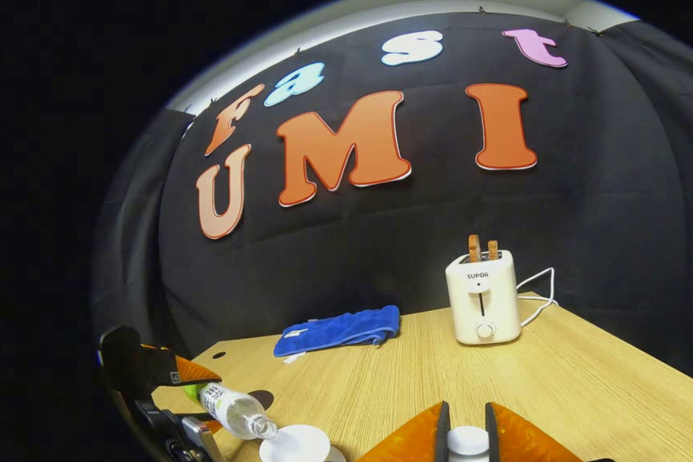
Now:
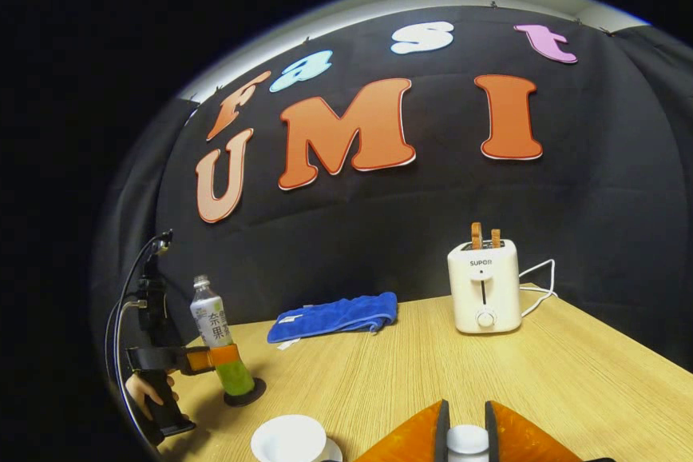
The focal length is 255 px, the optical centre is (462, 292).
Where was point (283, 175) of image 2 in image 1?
[282, 192]
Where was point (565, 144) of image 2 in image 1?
[559, 150]
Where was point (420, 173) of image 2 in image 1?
[416, 187]
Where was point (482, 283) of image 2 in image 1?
[480, 295]
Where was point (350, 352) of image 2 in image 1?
[354, 364]
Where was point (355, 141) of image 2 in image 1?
[351, 157]
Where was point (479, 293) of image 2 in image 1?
[477, 305]
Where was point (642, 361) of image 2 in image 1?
[640, 367]
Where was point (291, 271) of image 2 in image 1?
[295, 286]
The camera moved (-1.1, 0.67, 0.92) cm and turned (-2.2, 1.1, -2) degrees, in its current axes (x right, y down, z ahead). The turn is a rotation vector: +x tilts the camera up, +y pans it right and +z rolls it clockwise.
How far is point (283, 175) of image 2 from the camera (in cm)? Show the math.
Same point in image 1: (282, 192)
Lens distortion: too large to triangulate
Depth ≈ 48.2 cm
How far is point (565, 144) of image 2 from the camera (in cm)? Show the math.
Same point in image 1: (559, 150)
Lens distortion: too large to triangulate
Depth ≈ 53.0 cm
